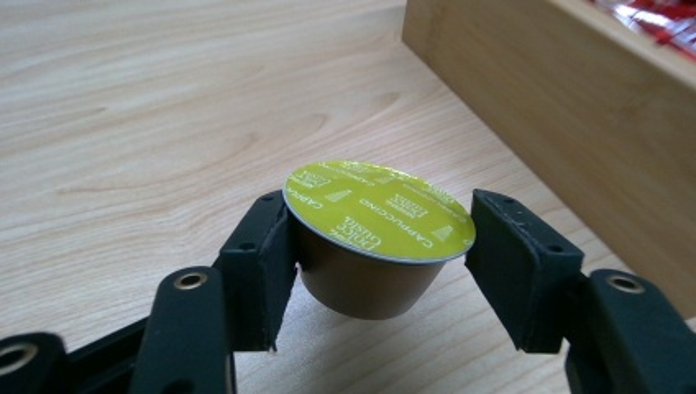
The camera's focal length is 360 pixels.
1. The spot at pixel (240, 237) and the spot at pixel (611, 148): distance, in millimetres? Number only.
153
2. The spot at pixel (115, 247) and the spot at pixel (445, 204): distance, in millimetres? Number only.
145
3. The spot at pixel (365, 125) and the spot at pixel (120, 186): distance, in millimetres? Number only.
133
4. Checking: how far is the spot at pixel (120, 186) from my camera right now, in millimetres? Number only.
177
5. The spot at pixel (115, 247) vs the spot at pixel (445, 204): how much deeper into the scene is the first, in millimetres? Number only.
62
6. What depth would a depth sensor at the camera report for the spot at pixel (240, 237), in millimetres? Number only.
72
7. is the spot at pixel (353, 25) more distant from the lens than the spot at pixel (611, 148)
Yep.
